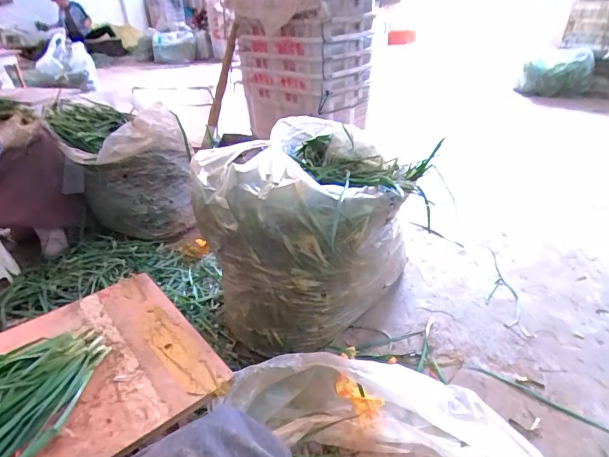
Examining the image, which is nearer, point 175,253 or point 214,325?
point 214,325

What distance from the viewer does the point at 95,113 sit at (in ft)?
4.653

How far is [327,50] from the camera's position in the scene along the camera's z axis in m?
1.636

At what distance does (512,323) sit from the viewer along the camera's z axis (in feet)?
3.317

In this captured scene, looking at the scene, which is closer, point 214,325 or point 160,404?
point 160,404

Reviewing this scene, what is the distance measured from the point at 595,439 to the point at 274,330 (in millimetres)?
636

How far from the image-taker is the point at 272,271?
33.57 inches

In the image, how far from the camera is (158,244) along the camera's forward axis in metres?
1.370

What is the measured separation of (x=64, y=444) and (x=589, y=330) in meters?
1.064

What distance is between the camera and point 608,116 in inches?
83.19

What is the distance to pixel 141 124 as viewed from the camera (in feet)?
4.194

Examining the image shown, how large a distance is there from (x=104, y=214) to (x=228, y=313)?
672 millimetres

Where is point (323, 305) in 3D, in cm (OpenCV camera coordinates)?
(4.1, 16.4, 88.7)

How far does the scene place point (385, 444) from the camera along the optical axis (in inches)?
30.03

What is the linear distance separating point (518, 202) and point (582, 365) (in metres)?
0.579

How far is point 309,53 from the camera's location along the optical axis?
1586mm

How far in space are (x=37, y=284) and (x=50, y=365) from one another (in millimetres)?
727

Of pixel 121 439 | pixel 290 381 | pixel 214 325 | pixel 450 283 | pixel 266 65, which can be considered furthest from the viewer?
pixel 266 65

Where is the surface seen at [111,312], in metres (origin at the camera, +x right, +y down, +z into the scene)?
(-0.338, 0.147, 0.734)

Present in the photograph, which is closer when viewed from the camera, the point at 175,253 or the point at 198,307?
the point at 198,307

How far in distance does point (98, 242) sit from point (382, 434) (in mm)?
1061

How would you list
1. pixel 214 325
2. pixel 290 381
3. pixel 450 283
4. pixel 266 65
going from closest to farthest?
pixel 290 381 → pixel 214 325 → pixel 450 283 → pixel 266 65

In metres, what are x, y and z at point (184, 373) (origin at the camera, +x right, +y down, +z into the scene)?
(-0.177, 0.214, 0.617)
